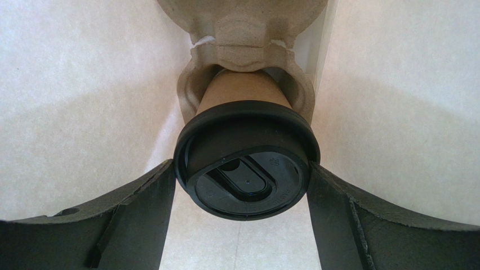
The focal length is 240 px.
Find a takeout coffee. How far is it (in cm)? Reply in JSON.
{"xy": [246, 107], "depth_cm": 12.4}
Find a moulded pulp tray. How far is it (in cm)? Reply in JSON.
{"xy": [241, 34], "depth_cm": 15.6}
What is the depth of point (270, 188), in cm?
13.6
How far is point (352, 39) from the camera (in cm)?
18.3
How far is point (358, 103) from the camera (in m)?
0.218
